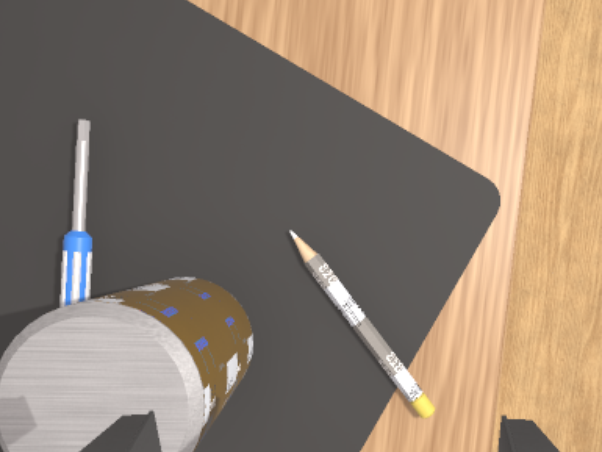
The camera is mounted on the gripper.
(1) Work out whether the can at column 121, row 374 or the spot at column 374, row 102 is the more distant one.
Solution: I'd go with the spot at column 374, row 102.
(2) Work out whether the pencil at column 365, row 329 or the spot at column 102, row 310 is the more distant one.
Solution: I'd go with the pencil at column 365, row 329.
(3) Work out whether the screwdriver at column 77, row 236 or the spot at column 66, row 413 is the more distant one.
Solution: I'd go with the screwdriver at column 77, row 236.
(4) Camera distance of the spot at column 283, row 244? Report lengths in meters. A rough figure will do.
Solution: That's 0.31 m.
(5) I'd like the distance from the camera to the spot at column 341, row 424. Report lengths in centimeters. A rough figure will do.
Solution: About 31 cm from the camera.
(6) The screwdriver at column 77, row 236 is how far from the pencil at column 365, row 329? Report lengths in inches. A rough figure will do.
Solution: Around 6 in, point to point.
